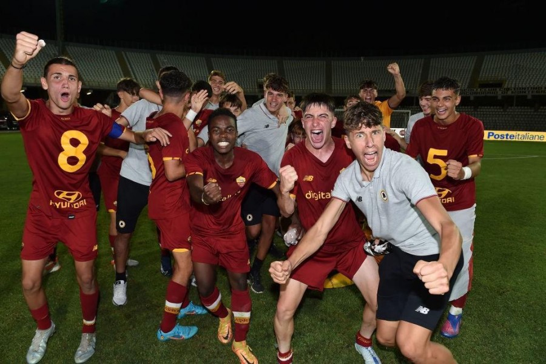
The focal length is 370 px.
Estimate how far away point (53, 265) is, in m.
5.281
